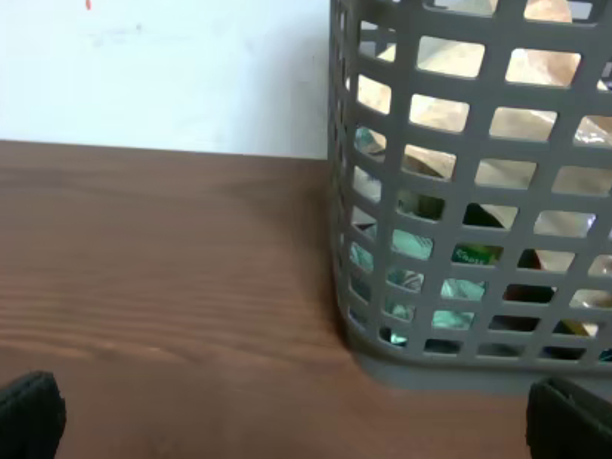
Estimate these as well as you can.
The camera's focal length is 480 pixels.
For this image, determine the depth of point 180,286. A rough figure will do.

39 cm

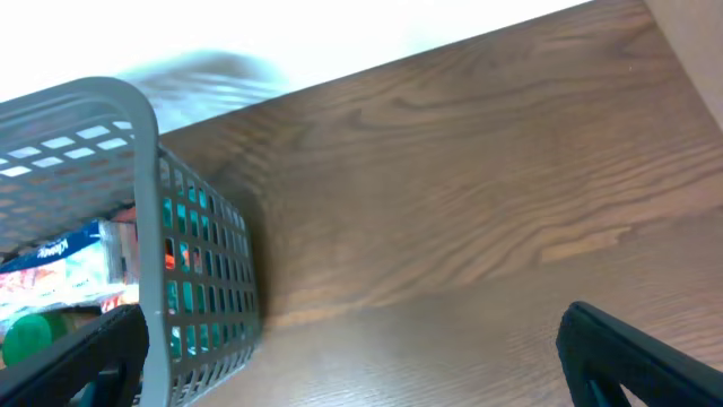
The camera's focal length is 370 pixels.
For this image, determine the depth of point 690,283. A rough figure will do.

43 cm

